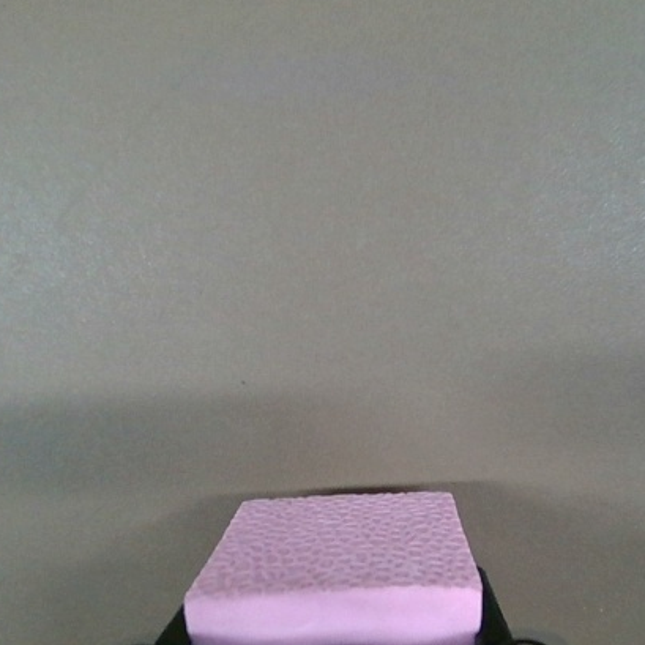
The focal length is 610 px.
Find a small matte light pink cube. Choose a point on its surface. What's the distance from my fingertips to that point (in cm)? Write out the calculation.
Where the fingertips would meet: at (345, 592), depth ≈ 16.4 cm
Small matte light pink cube: at (335, 607), depth ≈ 11.7 cm
Forward = object depth - fingertip depth = 11.7 - 16.4 = -4.7 cm
Right of the fingertips ≈ 0.1 cm
Down from the fingertips ≈ -1.4 cm
Straight-line distance = √(forward² + right² + down²) = √((-4.7)² + 0.1² + (-1.4)²) = 4.9 cm
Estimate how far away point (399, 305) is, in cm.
19.8
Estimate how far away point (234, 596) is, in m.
0.119
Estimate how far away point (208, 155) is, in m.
0.195
